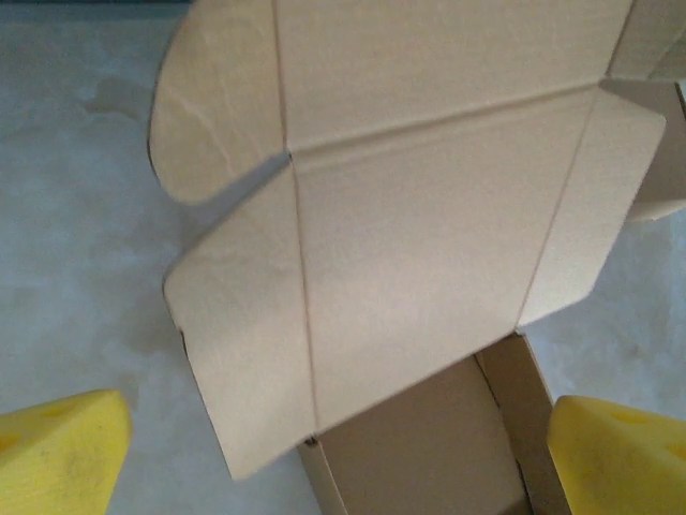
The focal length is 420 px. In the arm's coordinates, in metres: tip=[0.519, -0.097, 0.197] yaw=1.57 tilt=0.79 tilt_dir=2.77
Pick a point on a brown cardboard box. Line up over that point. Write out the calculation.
Brown cardboard box: at (456, 444)
Spot straight below the gripper: (267, 398)
Offset right in the image: about 0.155 m
Offset up in the image: about -0.036 m
Image right, in the arm's axes = (cos(yaw), sin(yaw)) = (cos(1.57), sin(1.57)) = (0.001, 1.000)
Image up, in the arm's axes = (-sin(yaw), cos(yaw)) = (-1.000, 0.001)
Move = offset right * image right + offset up * image up = 0.155 * (0.001, 1.000) + (-0.036) * (-1.000, 0.001) = (0.036, 0.155) m
Goal = tip + move = (0.519, -0.097) + (0.036, 0.155) = (0.555, 0.058) m
Distance to move = sqrt(0.036^2 + 0.155^2) = 0.159 m
Lined up already (within 0.02 m)? 0.159 >= 0.02, so no
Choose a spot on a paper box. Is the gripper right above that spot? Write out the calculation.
Paper box: at (453, 195)
Spot straight below the gripper: (267, 398)
Offset right in the image: about 0.061 m
Offset up in the image: about 0.078 m
Image right, in the arm's axes = (cos(yaw), sin(yaw)) = (cos(1.57), sin(1.57)) = (0.001, 1.000)
Image up, in the arm's axes = (-sin(yaw), cos(yaw)) = (-1.000, 0.001)
Move = offset right * image right + offset up * image up = 0.061 * (0.001, 1.000) + 0.078 * (-1.000, 0.001) = (-0.078, 0.061) m
Goal = tip + move = (0.519, -0.097) + (-0.078, 0.061) = (0.441, -0.036) m
Distance to move = sqrt((-0.078)^2 + 0.061^2) = 0.099 m
Lined up (within 0.02 m)? 0.099 >= 0.02, so no
